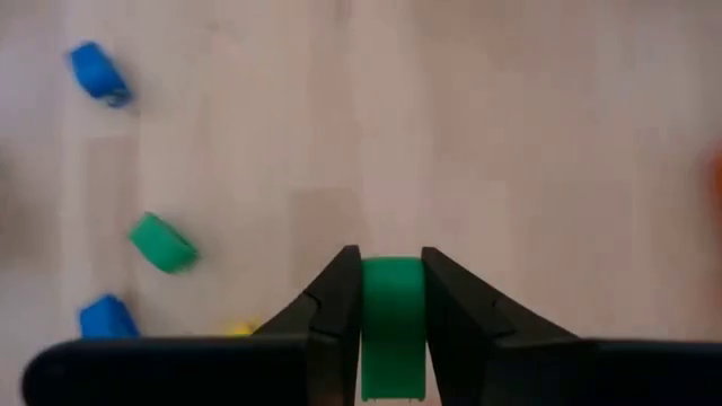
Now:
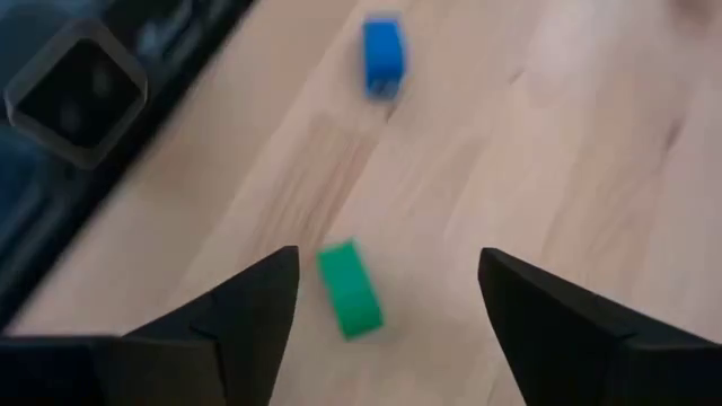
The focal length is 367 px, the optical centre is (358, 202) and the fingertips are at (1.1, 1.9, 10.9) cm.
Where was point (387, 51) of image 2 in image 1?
[98, 69]
